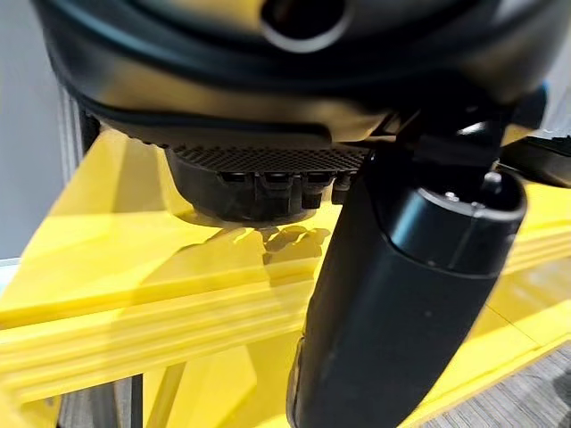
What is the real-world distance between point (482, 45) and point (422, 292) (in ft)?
0.136

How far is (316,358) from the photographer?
0.070m

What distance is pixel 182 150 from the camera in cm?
7.5

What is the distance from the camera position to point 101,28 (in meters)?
0.042

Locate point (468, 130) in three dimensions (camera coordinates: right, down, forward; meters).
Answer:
(0.030, -0.017, 0.047)

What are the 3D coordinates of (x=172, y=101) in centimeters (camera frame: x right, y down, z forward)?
(-2.4, -2.4, 5.1)

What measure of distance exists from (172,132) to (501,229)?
0.068 m

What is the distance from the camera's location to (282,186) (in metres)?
0.115

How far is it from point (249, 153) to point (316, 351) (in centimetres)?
5.8

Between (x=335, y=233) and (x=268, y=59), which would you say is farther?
(x=335, y=233)

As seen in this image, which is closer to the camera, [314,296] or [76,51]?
[76,51]

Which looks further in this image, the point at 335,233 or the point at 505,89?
the point at 335,233

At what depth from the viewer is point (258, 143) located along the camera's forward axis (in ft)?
0.206

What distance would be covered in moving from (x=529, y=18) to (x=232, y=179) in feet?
0.309

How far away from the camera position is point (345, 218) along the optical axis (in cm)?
6.5

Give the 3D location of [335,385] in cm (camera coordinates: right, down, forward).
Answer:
(0.9, 4.0, 6.7)

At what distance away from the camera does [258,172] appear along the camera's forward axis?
0.097 metres

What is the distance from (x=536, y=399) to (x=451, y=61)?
0.957 m

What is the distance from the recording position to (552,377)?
2.309ft

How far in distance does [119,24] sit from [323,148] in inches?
1.71

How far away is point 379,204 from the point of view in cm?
5.3
